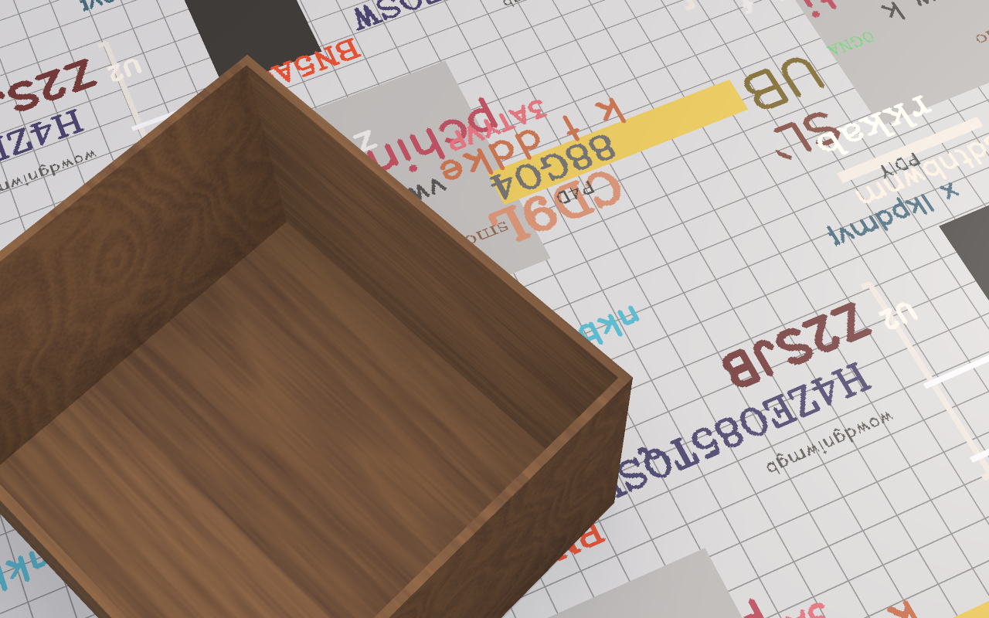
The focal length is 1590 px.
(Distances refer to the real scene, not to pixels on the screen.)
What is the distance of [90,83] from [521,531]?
8.88 inches

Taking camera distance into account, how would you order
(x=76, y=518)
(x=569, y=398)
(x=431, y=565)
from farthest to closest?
(x=76, y=518), (x=569, y=398), (x=431, y=565)

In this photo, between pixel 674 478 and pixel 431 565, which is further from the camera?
pixel 674 478

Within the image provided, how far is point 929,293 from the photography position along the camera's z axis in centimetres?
47.1

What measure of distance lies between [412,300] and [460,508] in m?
0.059

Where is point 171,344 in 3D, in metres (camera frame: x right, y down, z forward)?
(-0.094, 0.010, 0.463)

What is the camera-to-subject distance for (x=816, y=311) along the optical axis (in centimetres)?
46.8

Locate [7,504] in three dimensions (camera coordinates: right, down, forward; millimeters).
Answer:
(-109, 44, 356)

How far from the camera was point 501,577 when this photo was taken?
0.397m

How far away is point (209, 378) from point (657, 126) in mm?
160

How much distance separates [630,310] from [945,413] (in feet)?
0.311

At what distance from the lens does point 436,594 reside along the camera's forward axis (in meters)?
0.360

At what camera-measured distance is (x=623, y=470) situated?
446mm

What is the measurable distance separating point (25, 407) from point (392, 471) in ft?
0.336

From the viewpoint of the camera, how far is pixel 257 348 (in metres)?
0.462

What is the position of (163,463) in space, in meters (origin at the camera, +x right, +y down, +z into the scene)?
(-0.093, 0.043, 0.446)

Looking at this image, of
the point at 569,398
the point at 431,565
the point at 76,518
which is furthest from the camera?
the point at 76,518

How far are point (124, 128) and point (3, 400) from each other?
4.41 inches

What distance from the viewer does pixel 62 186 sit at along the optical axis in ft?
1.615

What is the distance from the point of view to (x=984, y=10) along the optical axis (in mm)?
518

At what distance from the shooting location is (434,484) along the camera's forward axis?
442 millimetres

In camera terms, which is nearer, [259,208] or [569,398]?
[569,398]
